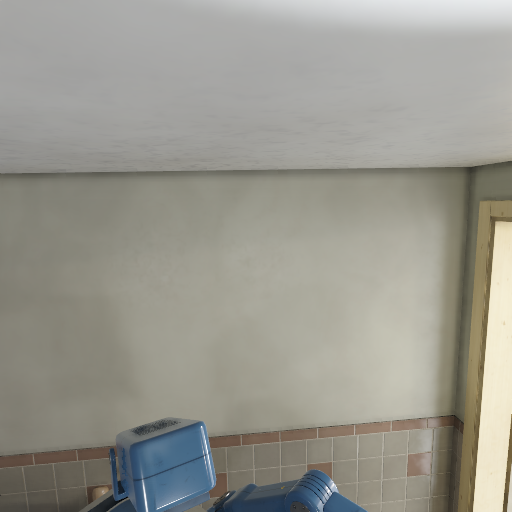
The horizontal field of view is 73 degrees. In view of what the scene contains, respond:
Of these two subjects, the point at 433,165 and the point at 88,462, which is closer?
the point at 433,165

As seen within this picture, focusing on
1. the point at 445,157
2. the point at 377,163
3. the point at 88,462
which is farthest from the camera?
the point at 88,462

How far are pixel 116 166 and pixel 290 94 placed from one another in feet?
2.55

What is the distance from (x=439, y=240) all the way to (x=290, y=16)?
4.243 feet

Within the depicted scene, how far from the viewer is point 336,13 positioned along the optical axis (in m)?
0.22

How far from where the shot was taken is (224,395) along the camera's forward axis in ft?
4.33

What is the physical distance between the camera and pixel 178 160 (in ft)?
2.99

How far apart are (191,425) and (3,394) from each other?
3.389 ft

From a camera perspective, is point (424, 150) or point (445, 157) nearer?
point (424, 150)

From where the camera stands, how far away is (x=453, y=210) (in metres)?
1.31

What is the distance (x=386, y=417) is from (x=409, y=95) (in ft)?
4.46

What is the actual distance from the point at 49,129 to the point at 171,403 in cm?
107.9

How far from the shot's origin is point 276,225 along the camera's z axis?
1.25m

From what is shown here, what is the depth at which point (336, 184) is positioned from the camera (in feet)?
4.09

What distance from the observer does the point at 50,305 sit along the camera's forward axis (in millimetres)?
1205

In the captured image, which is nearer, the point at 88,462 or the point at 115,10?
the point at 115,10

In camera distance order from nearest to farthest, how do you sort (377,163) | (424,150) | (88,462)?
(424,150)
(377,163)
(88,462)

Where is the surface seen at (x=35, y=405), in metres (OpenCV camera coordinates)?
(-0.792, 0.537, 1.250)

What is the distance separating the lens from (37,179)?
3.746 feet

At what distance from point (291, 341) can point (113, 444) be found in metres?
0.77

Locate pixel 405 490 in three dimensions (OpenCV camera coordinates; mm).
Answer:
(627, 983, 1460)

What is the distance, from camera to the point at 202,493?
1.835 feet

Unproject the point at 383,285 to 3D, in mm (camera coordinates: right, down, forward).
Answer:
(484, 112, 1323)
